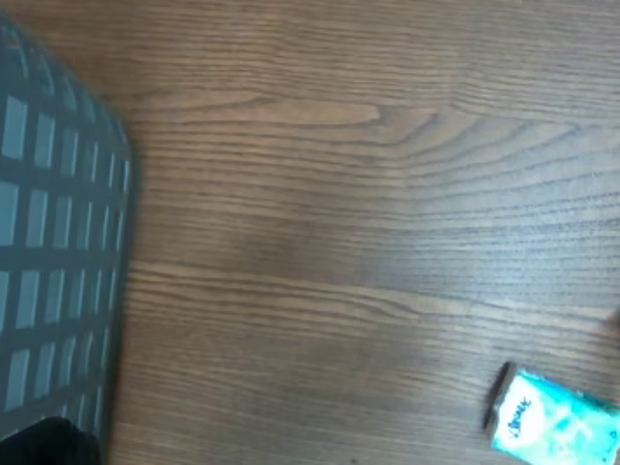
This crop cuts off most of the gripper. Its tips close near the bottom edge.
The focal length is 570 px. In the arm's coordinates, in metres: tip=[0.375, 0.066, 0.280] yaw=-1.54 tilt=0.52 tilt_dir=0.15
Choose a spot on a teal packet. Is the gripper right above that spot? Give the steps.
Teal packet: at (554, 427)
Spot straight below the gripper: (383, 328)
Error right in the image ≈ 0.105 m
Error up in the image ≈ -0.056 m
Image right, in the arm's axes = (cos(yaw), sin(yaw)) = (cos(-1.54), sin(-1.54)) = (0.031, -1.000)
Image up, in the arm's axes = (-sin(yaw), cos(yaw)) = (1.000, 0.031)
Move = error right * image right + error up * image up = 0.105 * (0.031, -1.000) + (-0.056) * (1.000, 0.031) = (-0.053, -0.107) m
New position = tip + move = (0.375, 0.066) + (-0.053, -0.107) = (0.322, -0.041) m
Distance to move = sqrt((-0.053)^2 + (-0.107)^2) = 0.119 m
Lined up (within 0.02 m)? 0.119 >= 0.02, so no
